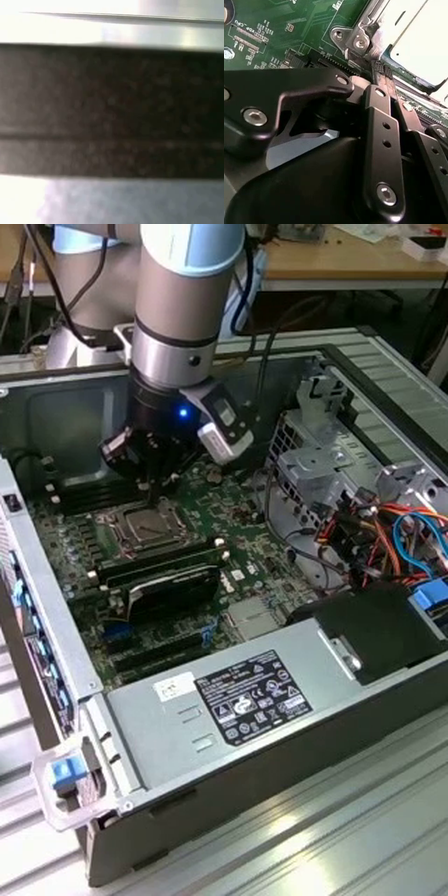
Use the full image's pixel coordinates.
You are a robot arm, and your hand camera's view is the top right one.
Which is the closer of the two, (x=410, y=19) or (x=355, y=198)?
(x=355, y=198)

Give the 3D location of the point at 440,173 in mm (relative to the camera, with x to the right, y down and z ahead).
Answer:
(38, 22, 85)

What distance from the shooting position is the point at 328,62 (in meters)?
0.15

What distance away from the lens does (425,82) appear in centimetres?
15.0

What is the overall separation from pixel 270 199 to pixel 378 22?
0.10 metres

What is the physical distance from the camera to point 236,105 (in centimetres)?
7.7

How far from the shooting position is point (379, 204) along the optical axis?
64 mm

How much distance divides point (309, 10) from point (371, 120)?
0.251ft

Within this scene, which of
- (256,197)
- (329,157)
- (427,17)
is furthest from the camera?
(427,17)

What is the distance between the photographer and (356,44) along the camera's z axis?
0.14 metres

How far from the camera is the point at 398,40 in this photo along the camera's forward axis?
134 mm

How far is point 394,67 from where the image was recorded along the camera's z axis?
0.486 feet

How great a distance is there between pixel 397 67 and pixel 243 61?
9.6 cm

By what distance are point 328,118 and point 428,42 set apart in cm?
6.9

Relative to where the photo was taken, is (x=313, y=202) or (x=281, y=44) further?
(x=281, y=44)

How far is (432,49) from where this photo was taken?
0.13 metres

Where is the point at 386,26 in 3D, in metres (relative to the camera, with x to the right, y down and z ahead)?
(0.027, -0.045, 0.131)
